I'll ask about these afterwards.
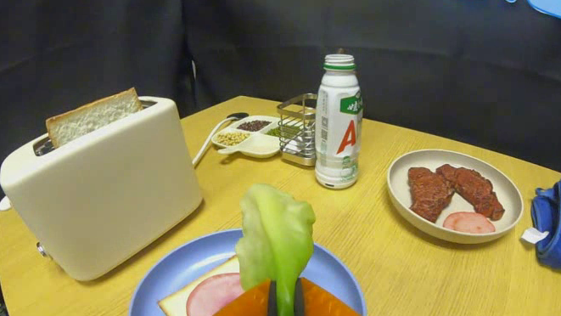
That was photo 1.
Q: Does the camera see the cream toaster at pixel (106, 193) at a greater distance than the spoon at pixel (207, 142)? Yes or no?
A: No.
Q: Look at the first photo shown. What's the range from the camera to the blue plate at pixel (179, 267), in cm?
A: 26.6
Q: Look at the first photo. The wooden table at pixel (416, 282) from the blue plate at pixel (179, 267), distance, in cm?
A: 25.3
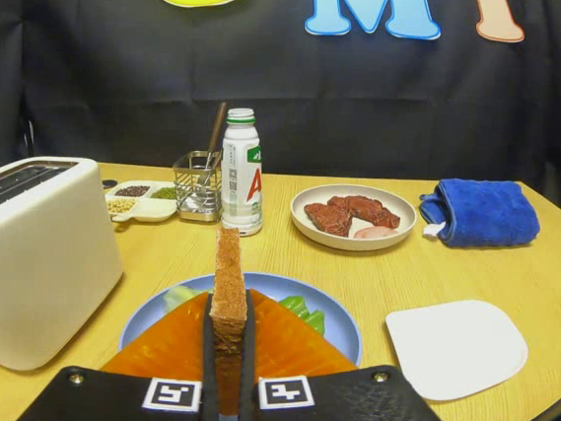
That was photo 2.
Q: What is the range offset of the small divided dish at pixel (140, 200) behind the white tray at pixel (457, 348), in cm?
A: 28.2
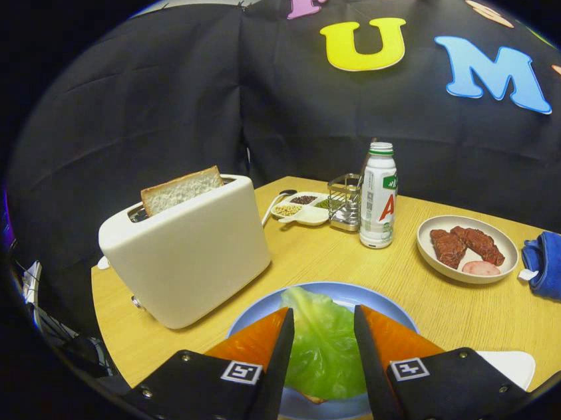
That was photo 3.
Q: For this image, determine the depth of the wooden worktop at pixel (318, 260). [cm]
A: 36.5
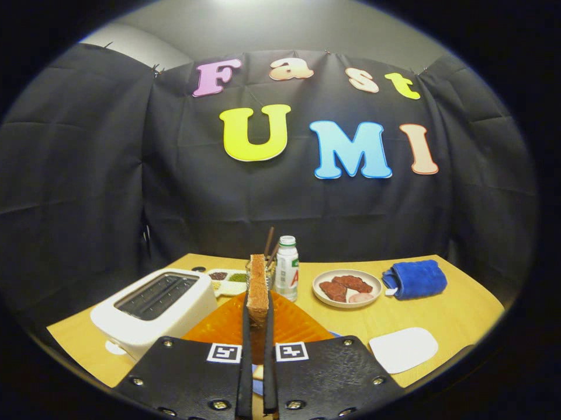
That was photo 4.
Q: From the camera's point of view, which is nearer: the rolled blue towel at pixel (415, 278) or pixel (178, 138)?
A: rolled blue towel at pixel (415, 278)
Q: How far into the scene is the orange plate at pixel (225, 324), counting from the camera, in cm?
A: 8.5
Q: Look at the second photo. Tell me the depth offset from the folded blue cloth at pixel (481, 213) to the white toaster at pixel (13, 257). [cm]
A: -25.0
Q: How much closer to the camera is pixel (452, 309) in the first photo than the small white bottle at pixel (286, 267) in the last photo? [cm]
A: 25.2
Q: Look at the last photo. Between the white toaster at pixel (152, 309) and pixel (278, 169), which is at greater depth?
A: pixel (278, 169)
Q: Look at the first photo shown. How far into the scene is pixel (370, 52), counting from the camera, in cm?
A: 57.4
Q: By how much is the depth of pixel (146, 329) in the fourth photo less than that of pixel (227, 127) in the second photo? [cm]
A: 30.2
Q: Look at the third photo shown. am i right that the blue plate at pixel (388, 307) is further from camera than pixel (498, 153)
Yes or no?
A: No.
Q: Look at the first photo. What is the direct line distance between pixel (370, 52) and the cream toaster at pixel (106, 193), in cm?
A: 60.0
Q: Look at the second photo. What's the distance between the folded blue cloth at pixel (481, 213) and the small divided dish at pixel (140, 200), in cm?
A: 56.9
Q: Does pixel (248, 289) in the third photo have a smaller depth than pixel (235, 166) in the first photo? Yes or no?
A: Yes.
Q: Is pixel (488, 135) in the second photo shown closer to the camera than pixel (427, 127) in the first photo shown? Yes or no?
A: No.
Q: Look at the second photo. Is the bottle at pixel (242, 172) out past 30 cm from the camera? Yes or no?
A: Yes.
